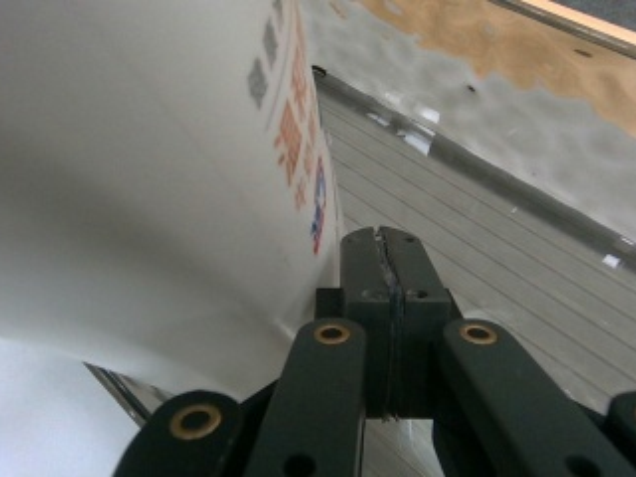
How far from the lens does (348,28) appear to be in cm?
19.2

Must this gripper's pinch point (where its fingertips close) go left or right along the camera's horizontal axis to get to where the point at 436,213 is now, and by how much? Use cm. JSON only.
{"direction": "right", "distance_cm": 3.6}

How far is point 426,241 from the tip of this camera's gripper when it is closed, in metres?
0.073

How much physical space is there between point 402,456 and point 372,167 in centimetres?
11.8

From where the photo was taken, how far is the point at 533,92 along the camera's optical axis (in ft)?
0.485

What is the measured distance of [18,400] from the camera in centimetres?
17.5

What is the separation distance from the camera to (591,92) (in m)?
0.133

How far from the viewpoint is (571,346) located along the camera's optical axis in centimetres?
15.2

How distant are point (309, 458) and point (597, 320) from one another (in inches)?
5.82

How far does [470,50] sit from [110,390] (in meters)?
0.187

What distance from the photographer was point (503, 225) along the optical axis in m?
0.176

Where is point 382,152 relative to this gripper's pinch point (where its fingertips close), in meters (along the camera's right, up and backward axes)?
(0.016, 0.047, -0.088)

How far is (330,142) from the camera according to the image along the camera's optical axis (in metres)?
0.208

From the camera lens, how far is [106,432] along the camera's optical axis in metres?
0.164

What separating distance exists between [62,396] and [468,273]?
166 mm

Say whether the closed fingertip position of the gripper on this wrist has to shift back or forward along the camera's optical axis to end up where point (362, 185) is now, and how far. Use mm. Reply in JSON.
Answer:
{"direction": "forward", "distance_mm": 82}

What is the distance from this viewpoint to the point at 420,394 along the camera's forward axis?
7.9cm

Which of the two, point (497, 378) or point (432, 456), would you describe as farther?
point (432, 456)

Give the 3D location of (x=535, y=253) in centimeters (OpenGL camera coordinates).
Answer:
(8.7, -0.6, -16.8)

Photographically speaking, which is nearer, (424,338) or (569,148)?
(424,338)

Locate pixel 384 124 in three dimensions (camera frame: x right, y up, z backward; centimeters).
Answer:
(3.2, 5.5, -20.7)

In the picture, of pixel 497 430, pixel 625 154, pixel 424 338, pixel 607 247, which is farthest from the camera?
pixel 607 247

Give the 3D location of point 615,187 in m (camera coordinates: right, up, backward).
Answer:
(0.109, 0.019, -0.153)

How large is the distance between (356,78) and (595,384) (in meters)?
0.167

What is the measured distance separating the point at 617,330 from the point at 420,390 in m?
0.115

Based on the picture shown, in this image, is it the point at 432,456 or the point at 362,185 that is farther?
the point at 362,185

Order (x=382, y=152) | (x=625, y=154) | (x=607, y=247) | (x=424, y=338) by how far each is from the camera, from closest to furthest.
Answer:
(x=424, y=338) → (x=625, y=154) → (x=607, y=247) → (x=382, y=152)
